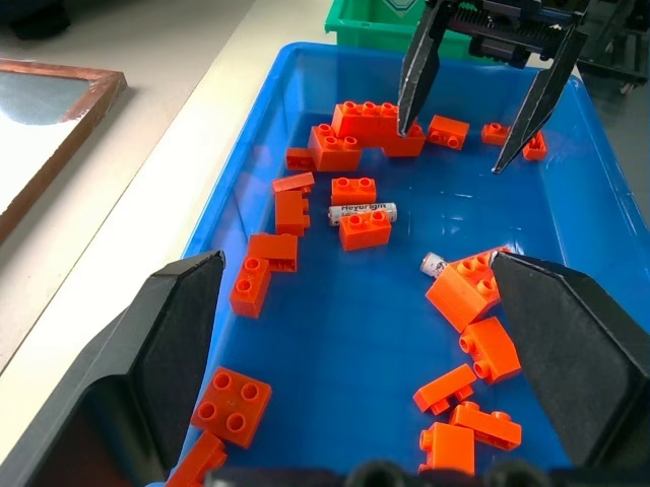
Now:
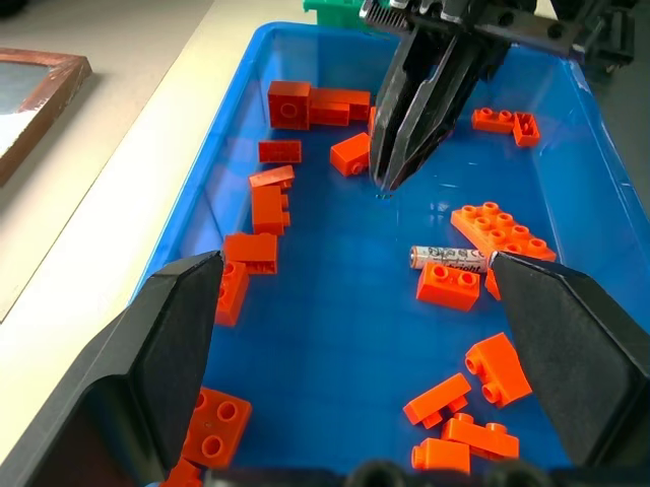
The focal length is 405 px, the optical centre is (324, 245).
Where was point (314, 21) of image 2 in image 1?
[334, 42]
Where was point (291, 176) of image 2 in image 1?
[312, 182]
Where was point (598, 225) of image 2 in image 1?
[600, 232]
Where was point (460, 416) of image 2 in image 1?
[466, 404]
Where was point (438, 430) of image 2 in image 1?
[445, 416]
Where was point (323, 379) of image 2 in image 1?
[338, 369]
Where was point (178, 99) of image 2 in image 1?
[206, 112]
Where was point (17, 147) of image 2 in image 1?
[61, 153]
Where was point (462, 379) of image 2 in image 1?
[468, 370]
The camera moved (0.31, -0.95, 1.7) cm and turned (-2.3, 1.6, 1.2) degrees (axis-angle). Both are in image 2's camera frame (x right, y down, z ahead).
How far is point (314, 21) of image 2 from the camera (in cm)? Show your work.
In image 1: (334, 42)
Lens distortion: small
Without the rotation = (334, 42) rotated by (2.3, -1.6, -1.2) degrees = (318, 21)
Disparity in x = 318 − 314 = 4 px, too small to triangulate
Depth by eye ≈ 41.2 cm
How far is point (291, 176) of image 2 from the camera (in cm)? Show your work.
In image 1: (312, 182)
Lens distortion: small
Without the rotation = (312, 182) rotated by (2.3, -1.6, -1.2) degrees = (299, 166)
Disparity in y = 166 − 176 = -10 px
Pixels from centre = 166 − 245 = -79 px
Depth = (focal length × move down − pixels from centre × move ahead) ÷ disparity = (405 × (-0.95) − (-79) × 1.7) ÷ (-10) = (-384.75 − (-134.3)) ÷ (-10) = -250.45 ÷ (-10) = 25.0 cm
